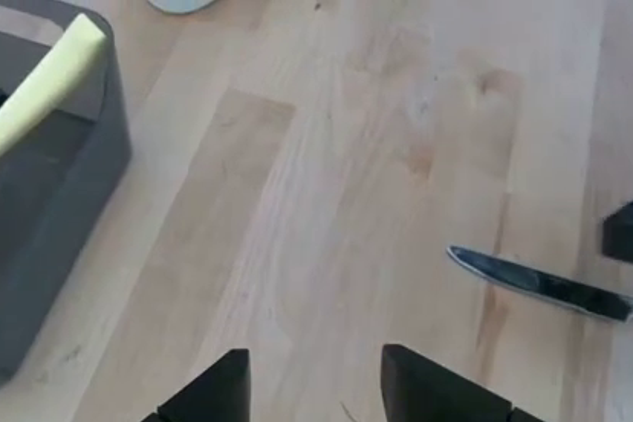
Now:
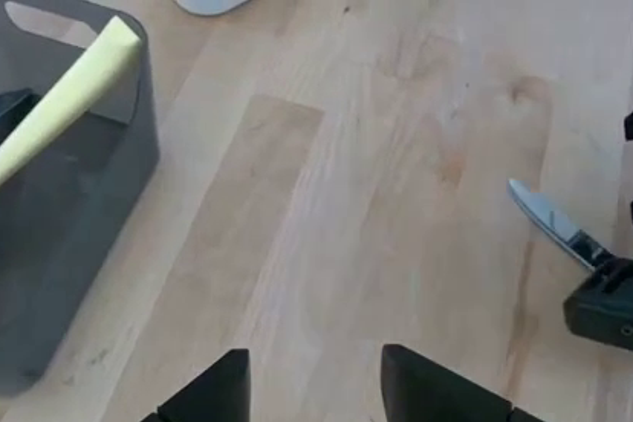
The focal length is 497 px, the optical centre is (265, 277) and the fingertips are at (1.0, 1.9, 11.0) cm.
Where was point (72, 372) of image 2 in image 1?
[45, 369]
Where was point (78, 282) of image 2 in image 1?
[50, 279]
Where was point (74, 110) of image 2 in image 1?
[42, 108]
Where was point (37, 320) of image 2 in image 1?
[7, 317]
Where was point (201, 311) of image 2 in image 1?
[173, 305]
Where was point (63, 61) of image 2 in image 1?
[32, 60]
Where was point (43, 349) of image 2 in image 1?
[17, 347]
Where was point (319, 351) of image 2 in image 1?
[293, 344]
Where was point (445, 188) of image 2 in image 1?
[416, 180]
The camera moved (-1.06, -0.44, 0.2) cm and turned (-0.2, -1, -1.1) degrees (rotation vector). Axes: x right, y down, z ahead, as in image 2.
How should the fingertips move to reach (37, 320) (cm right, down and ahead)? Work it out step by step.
Match in image 1: (7, 317)
Lens distortion: small
Corrected for the turn = (7, 317) rotated by (0.2, 1, 1.1) degrees = (17, 310)
Parallax in x = 17 - 37 = -20 px
Pixels from centre = 17 - 265 = -248 px
Depth = (focal length * move right - pixels from centre * move ahead) / parallax = (497 * (-1.06) - (-248) * 0.2) / (-20) = (-526.82 - (-49.6)) / (-20) = -477.22 / (-20) = 23.9 cm
Right of the camera = (x - centre x) * depth / focal length = (37 - 265) * 23.9 / 497 = -11.0 cm
Down from the camera = (y - centre y) * depth / focal length = (320 - 277) * 23.9 / 497 = 2.1 cm
Offset = (right, down, depth) - fingertips = (-11.0, 2.1, 23.9) - (1.0, 1.9, 11.0) = (-12.0, 0.2, 12.9) cm
Between the fingers? no
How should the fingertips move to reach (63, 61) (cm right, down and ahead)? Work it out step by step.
Match in image 1: (32, 60)
Lens distortion: small
Corrected for the turn = (32, 60) rotated by (0.2, 1, 1.1) degrees = (46, 55)
Parallax in x = 46 - 63 = -17 px
Pixels from centre = 46 - 265 = -219 px
Depth = (focal length * move right - pixels from centre * move ahead) / parallax = (497 * (-1.06) - (-219) * 0.2) / (-17) = (-526.82 - (-43.8)) / (-17) = -483.02 / (-17) = 28.4 cm
Right of the camera ~ -11.7 cm
Down from the camera ~ -12.4 cm
Offset = (right, down, depth) - fingertips = (-11.7, -12.4, 28.4) - (1.0, 1.9, 11.0) = (-12.7, -14.3, 17.4) cm
Between the fingers? no
